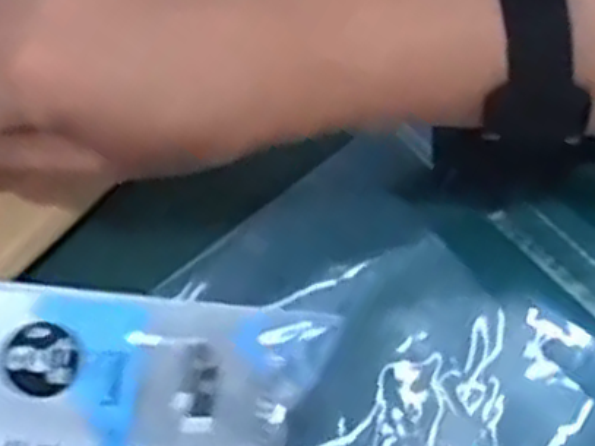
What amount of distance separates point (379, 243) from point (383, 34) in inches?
3.63

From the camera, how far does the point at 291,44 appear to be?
12.41 inches

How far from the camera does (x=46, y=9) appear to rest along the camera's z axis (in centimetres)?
31.4

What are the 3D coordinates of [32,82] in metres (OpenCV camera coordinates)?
(-0.079, -0.043, 0.302)

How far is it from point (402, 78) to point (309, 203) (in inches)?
3.60

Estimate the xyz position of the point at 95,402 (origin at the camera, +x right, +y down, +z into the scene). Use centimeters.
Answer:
(-4.3, 3.8, 22.6)

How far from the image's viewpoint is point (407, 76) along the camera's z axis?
31.2 centimetres

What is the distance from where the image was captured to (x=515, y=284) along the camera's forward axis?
37.1cm

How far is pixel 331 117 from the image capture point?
0.316m

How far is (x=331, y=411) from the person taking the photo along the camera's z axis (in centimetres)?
35.8

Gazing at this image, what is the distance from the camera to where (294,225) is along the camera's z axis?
38.7 cm

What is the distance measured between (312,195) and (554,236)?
9.8cm

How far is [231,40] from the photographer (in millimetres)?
313

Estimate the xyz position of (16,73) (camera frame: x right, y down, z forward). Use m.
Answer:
(-0.084, -0.046, 0.303)

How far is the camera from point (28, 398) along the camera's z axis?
0.225 meters
